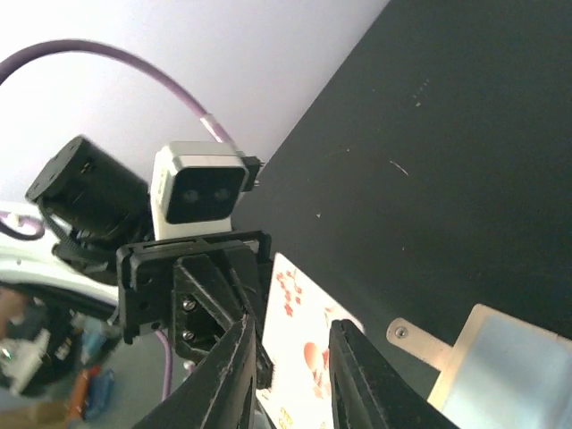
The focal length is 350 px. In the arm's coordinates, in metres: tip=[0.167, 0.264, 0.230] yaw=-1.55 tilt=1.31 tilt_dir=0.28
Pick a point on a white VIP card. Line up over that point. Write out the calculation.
White VIP card: at (300, 313)
Spot straight below the gripper: below the picture
Offset right in the picture ≈ -0.024 m
Offset up in the picture ≈ 0.028 m
Picture right, in the arm's axes = (cos(yaw), sin(yaw)) = (cos(-1.55), sin(-1.55)) = (0.021, -1.000)
Picture up, in the arm's axes = (-sin(yaw), cos(yaw)) = (1.000, 0.021)
Move = offset right × picture right + offset up × picture up = -0.024 × (0.021, -1.000) + 0.028 × (1.000, 0.021) = (0.027, 0.025) m
Target = tip + move = (0.167, 0.264) + (0.027, 0.025) = (0.194, 0.289) m
Length of the move = √(0.027² + 0.025²) = 0.037 m
Lined up before moving (within 0.02 m)? 0.037 ≥ 0.02, so no
